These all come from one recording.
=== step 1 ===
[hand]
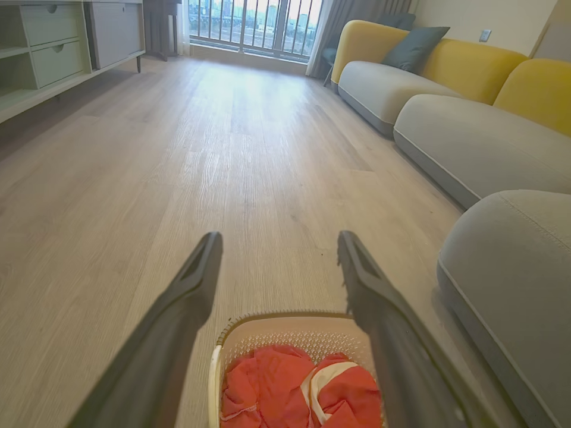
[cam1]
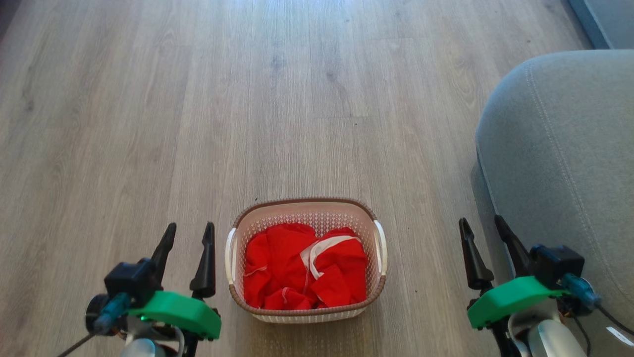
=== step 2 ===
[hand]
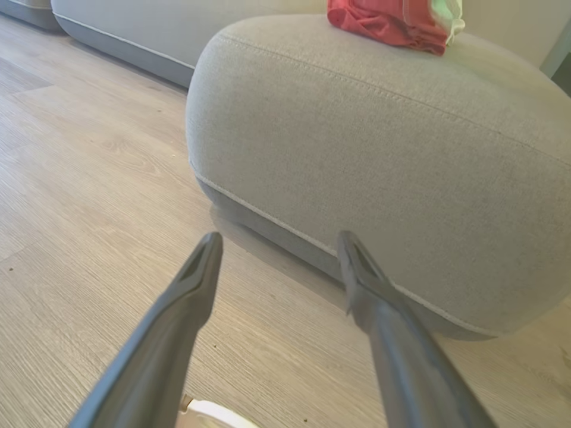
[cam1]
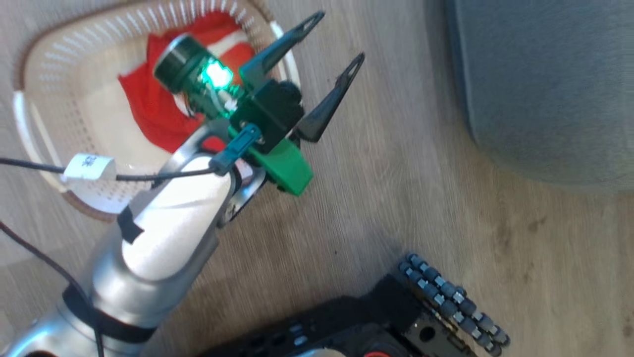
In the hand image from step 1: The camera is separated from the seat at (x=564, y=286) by 467 mm.
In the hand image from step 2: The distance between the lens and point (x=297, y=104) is 348 mm.
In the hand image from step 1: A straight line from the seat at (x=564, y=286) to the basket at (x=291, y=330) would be 470 mm long.
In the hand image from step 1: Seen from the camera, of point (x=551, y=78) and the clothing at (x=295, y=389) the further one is point (x=551, y=78).
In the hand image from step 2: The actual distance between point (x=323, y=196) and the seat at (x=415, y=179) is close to 116 mm.
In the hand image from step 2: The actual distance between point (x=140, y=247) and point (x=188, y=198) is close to 158 mm.
